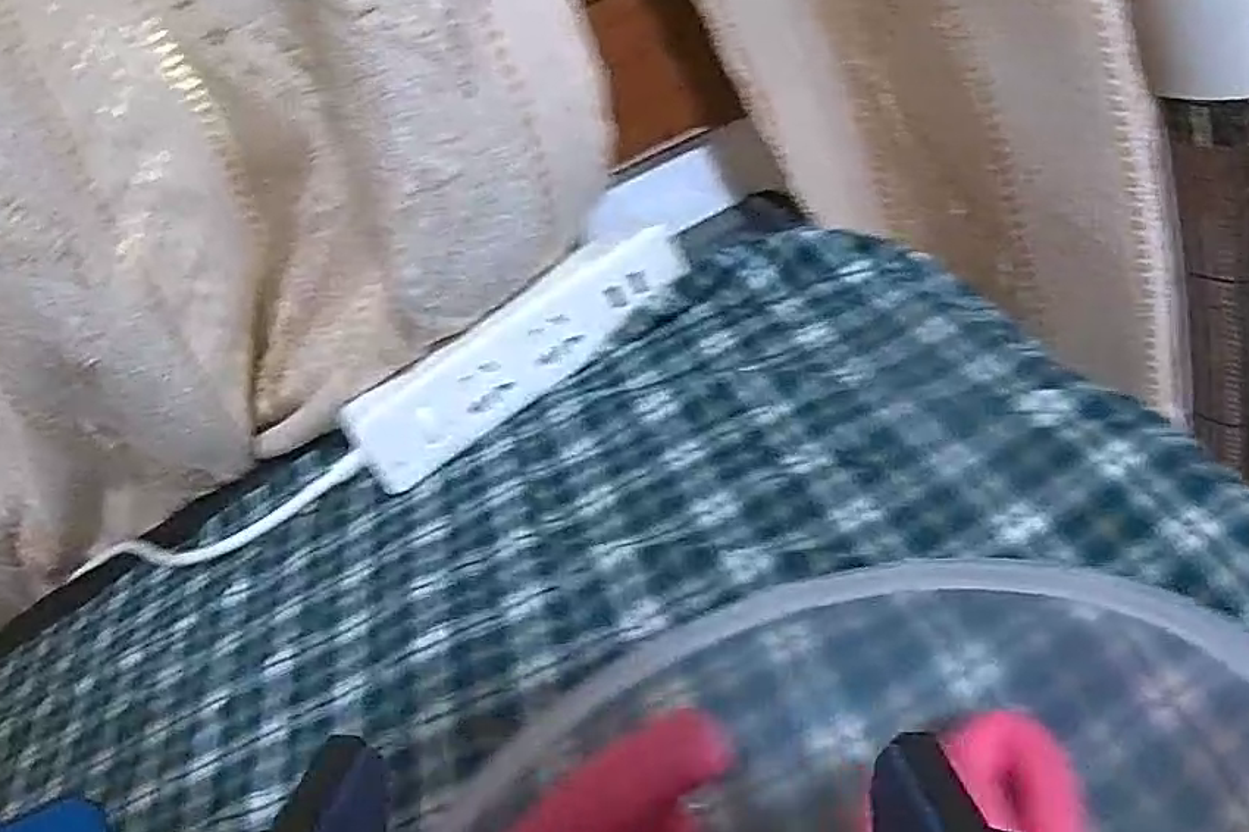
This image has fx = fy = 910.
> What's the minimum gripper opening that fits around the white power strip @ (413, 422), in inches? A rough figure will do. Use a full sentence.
The span of the white power strip @ (413, 422) from edge to edge is 2 inches.
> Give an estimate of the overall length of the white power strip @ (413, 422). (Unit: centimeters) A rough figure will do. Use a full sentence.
Taking its longest dimension, the white power strip @ (413, 422) measures about 19 centimeters.
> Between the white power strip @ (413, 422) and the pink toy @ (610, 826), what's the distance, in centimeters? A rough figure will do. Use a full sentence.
The pink toy @ (610, 826) lies at a distance from the white power strip @ (413, 422) of about 27 centimeters.
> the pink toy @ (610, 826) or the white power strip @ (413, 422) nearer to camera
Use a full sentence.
Of the pink toy @ (610, 826) and the white power strip @ (413, 422), the lower depth value goes to the pink toy.
